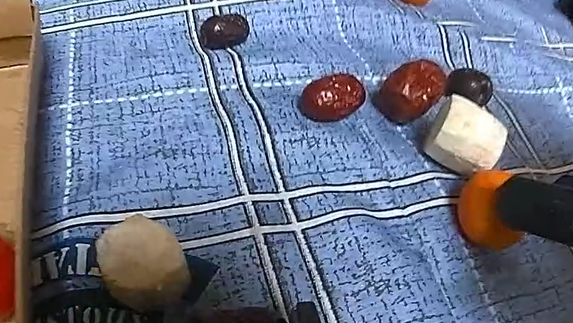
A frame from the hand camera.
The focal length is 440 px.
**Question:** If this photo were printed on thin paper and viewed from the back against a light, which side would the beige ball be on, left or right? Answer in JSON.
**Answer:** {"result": "right"}

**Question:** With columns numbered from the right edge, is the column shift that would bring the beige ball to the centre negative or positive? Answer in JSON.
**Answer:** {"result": "negative"}

